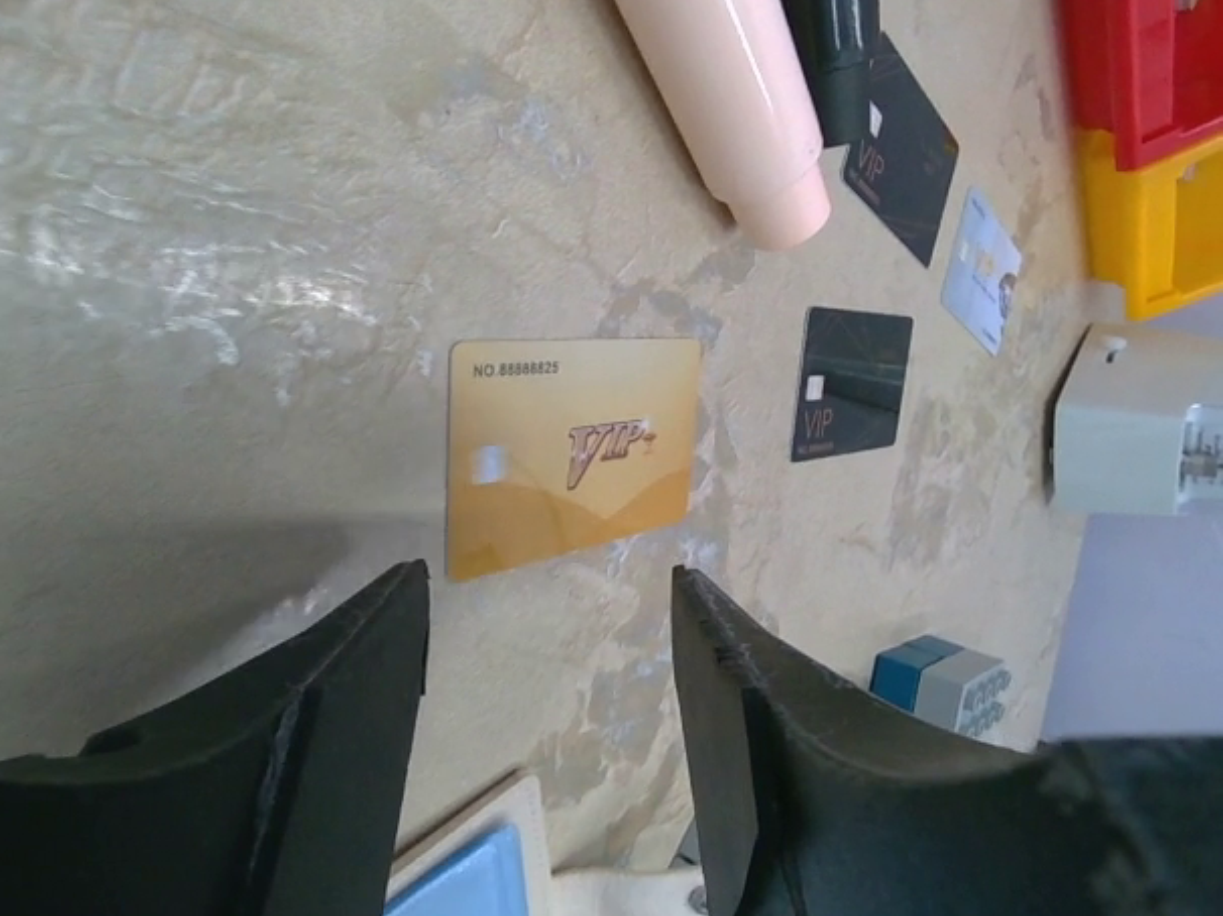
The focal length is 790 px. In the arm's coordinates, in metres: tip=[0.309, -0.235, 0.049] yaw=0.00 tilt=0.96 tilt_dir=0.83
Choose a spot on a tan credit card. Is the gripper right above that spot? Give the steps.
Tan credit card: at (570, 434)
Spot straight below the gripper: (443, 542)
Gap right in the picture: about 0.038 m
Gap up in the picture: about 0.020 m
Picture right, in the arm's axes = (cos(yaw), sin(yaw)) = (cos(0.00), sin(0.00)) = (1.000, 0.000)
Picture up, in the arm's axes = (-sin(yaw), cos(yaw)) = (0.000, 1.000)
Move = gap right * picture right + gap up * picture up = 0.038 * (1.000, 0.000) + 0.020 * (0.000, 1.000) = (0.038, 0.020) m
Target = tip + move = (0.309, -0.235) + (0.038, 0.020) = (0.347, -0.215) m
Length of the move = sqrt(0.038^2 + 0.020^2) = 0.043 m
Lined up (within 0.02 m)? 0.043 >= 0.02, so no
